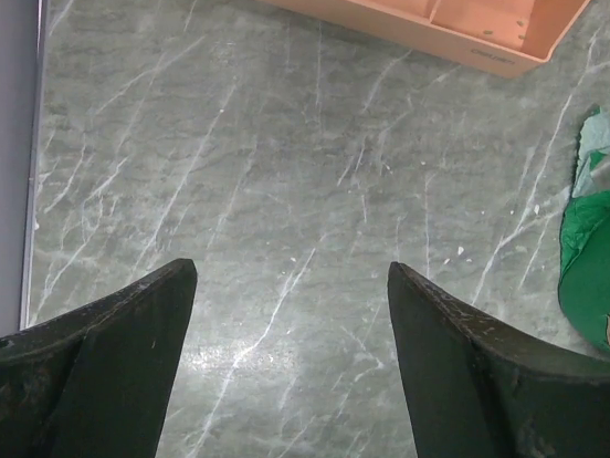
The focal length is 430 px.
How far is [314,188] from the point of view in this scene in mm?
317

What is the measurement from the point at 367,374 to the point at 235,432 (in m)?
0.108

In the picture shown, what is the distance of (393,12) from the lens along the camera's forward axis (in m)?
0.268

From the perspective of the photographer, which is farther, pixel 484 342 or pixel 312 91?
pixel 312 91

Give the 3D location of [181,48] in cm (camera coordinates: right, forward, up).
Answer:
(-8.7, 30.2, 12.8)

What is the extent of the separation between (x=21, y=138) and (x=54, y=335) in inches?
12.15

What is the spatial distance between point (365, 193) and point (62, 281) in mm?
228

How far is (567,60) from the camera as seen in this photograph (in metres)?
0.320

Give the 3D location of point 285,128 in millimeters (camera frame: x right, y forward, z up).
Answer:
(-14, 312, 72)

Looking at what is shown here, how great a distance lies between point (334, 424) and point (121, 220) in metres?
0.220

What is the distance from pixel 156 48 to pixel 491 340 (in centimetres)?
29.8

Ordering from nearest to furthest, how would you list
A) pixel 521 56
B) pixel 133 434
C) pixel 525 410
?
pixel 525 410
pixel 133 434
pixel 521 56

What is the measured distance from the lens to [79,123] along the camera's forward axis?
302 millimetres

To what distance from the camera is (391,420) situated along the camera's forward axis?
0.336 meters

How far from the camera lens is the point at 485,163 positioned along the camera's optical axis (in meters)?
0.323

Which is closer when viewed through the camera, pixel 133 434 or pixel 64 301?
pixel 133 434

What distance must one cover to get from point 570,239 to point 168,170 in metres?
0.307

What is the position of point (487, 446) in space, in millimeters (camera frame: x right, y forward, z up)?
(33, 78, -39)

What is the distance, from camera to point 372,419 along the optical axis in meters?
0.335

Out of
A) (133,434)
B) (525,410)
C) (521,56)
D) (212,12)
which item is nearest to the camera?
(525,410)

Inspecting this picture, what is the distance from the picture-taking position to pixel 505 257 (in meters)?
0.330

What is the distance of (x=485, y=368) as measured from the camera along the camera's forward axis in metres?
0.079

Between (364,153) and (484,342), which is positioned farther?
(364,153)
